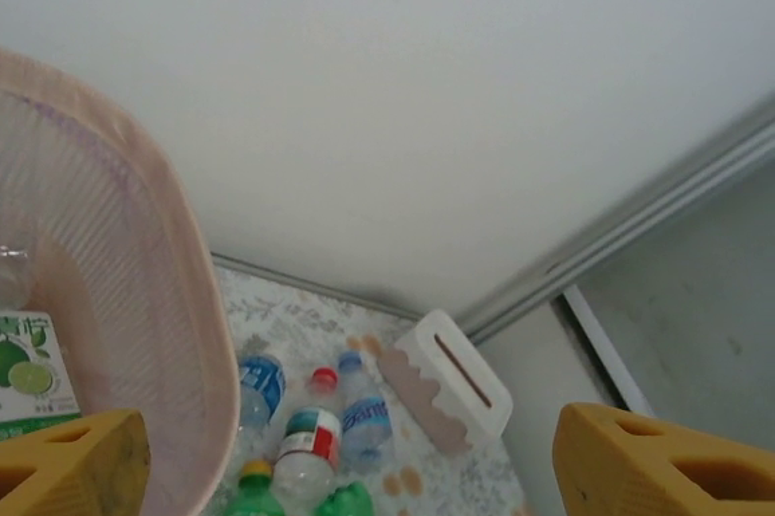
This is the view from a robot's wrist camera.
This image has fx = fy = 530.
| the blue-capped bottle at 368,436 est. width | 5.4 cm |
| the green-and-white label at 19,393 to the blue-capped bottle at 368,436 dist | 40.9 cm |
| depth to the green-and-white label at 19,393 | 27.9 cm |
